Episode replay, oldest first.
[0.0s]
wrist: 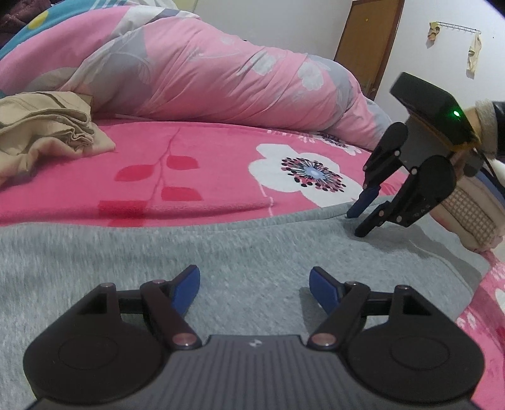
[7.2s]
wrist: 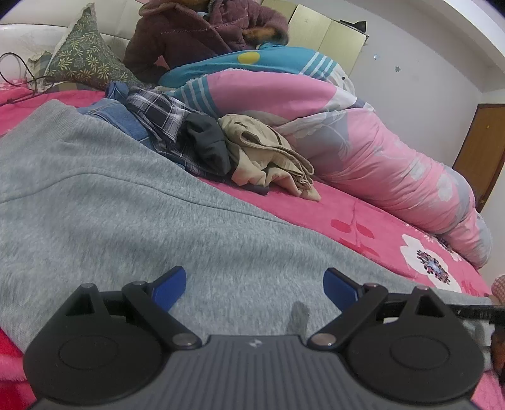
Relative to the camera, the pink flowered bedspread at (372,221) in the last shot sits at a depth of 19 inches.
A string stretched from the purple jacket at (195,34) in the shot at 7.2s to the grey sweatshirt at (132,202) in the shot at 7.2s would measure 28 inches.
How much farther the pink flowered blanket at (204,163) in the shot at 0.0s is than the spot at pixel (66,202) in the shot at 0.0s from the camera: 6 inches.
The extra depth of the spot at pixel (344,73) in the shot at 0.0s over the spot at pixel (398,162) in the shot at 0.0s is 16 inches.
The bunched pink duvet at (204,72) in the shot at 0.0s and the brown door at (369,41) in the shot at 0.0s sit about 86 inches from each other.
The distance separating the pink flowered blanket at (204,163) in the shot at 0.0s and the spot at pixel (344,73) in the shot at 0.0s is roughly 24 inches.
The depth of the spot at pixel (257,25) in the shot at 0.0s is 71 inches.
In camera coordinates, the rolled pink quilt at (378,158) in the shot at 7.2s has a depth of 21 inches.
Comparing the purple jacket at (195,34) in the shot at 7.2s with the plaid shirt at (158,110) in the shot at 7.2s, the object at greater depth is the purple jacket.
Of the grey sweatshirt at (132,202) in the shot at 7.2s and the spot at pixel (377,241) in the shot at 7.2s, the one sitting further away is the spot at pixel (377,241) in the shot at 7.2s.
